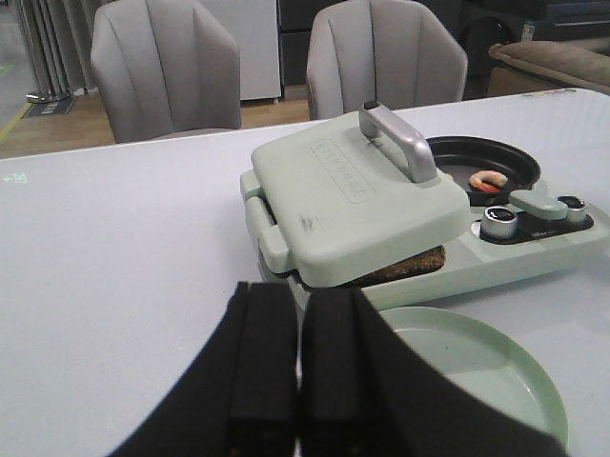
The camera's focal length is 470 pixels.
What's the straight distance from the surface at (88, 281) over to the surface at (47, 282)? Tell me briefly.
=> Approximately 0.046 m.
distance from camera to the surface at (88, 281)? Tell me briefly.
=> I'd say 0.529 m.
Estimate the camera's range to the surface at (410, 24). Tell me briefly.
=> I'd say 1.385 m.
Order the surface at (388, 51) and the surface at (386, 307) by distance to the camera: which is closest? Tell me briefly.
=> Closer: the surface at (386, 307)
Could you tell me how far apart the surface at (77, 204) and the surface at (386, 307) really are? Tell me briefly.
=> About 0.485 m, straight-line.
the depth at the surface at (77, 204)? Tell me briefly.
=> Its depth is about 0.682 m.
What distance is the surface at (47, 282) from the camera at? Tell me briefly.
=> Close to 0.530 m.
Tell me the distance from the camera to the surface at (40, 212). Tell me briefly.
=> Its depth is about 0.666 m.
